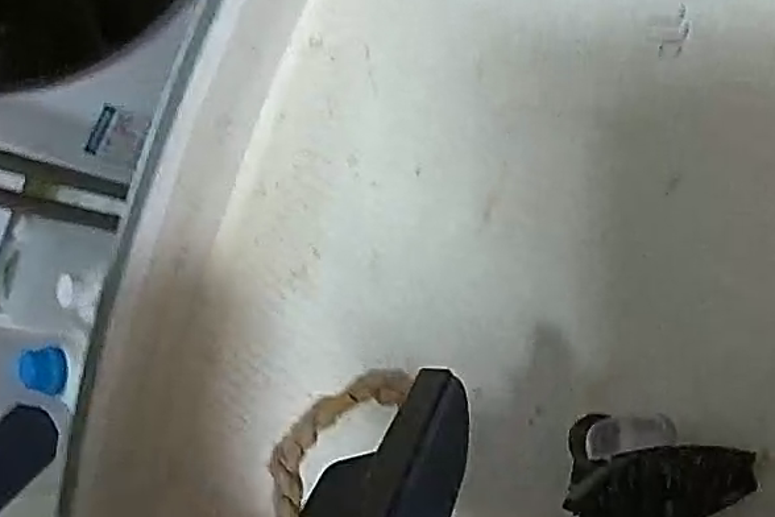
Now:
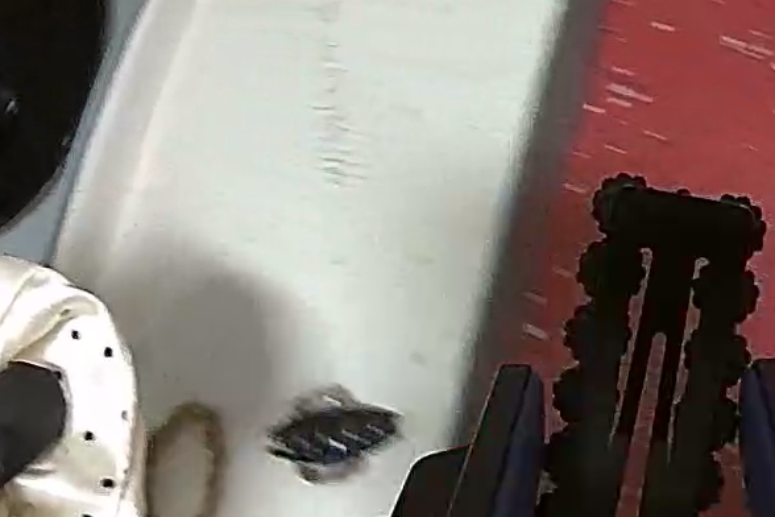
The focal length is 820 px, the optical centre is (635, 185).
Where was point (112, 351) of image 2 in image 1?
moved
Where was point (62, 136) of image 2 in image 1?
out of view
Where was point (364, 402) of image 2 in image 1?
[699, 430]
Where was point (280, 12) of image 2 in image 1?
out of view
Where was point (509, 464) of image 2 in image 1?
on the gripper
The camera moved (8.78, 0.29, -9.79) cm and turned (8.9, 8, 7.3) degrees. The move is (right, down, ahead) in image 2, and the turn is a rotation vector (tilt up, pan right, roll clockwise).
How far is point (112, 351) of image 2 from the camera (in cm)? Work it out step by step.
Same point in image 1: it moved, so can't triangulate
Estimated depth ≈ 14.8 cm
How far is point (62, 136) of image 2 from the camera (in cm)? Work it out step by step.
Same point in image 1: out of view, so can't triangulate
Estimated depth ≈ 81.5 cm
